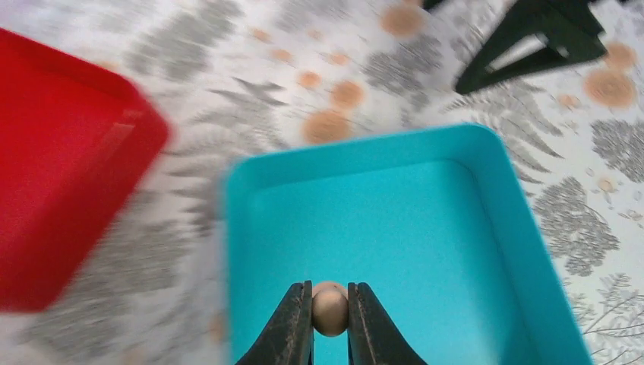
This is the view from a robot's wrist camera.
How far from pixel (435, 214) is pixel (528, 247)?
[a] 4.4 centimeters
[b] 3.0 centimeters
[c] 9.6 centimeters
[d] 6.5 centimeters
d
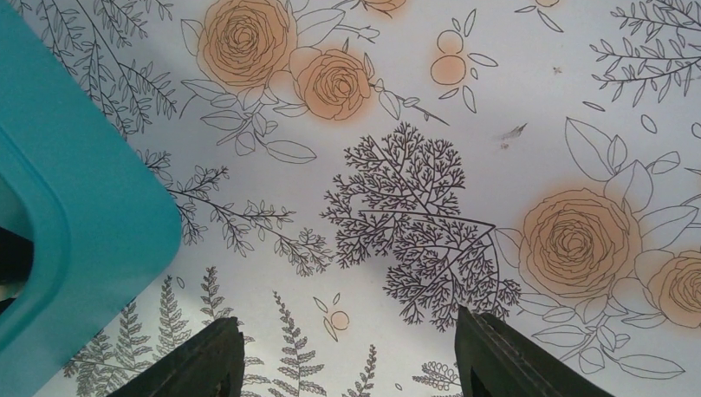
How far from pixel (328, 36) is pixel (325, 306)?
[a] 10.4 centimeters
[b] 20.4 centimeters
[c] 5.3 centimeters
a
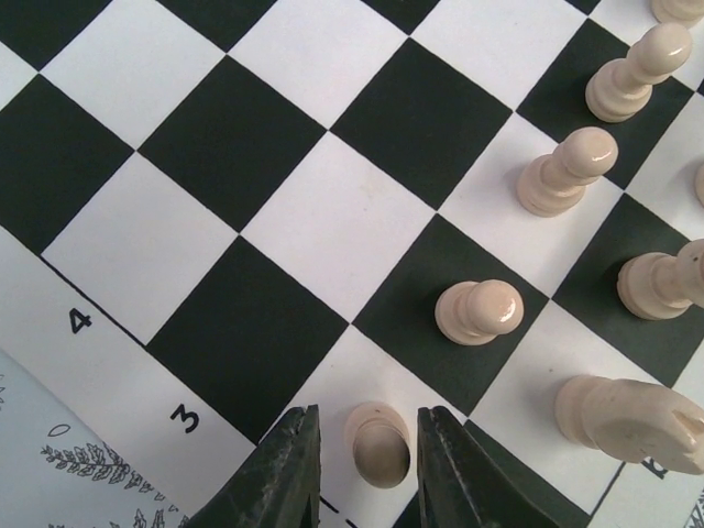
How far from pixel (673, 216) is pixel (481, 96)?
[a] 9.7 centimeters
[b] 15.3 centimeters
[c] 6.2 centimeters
c
